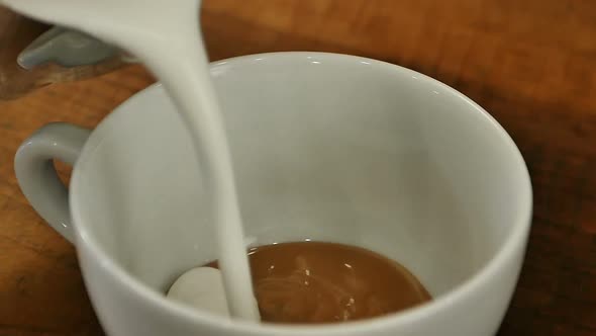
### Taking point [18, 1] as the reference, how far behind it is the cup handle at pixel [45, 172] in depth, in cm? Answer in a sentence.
Subtracting the depth of point [18, 1] from that of the cup handle at pixel [45, 172] gives 3.1cm.

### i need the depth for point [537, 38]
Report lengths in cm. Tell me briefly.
Looking through the camera, point [537, 38] is about 32.1cm away.

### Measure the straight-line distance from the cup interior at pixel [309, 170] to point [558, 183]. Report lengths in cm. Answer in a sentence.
In the real scene, the cup interior at pixel [309, 170] and point [558, 183] are separated by 5.4cm, point to point.

